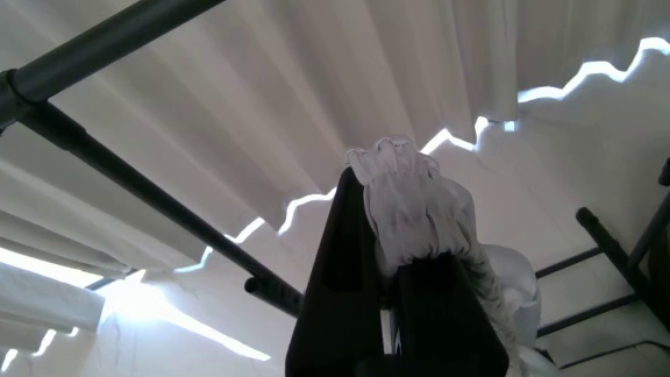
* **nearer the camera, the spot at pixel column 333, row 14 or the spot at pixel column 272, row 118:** The spot at pixel column 333, row 14
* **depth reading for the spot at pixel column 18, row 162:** 41.4 in
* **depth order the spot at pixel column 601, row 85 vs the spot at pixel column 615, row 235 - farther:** The spot at pixel column 601, row 85
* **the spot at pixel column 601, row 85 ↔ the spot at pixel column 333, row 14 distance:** 40.7 in
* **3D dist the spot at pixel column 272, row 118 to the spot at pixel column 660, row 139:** 48.2 in
